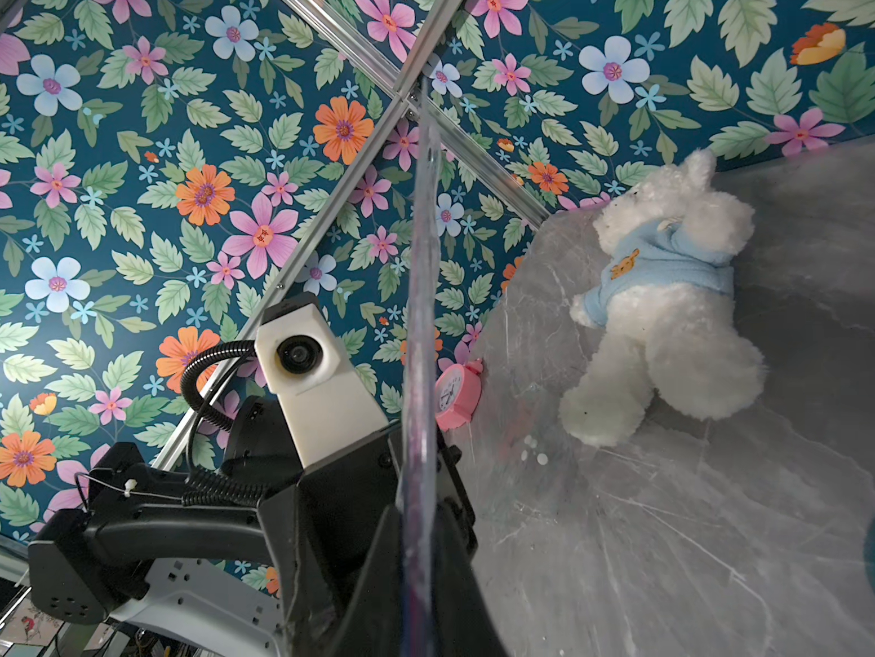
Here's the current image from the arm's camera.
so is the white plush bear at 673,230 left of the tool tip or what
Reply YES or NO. NO
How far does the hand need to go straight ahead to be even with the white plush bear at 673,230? 30.3 centimetres in the pointing direction.
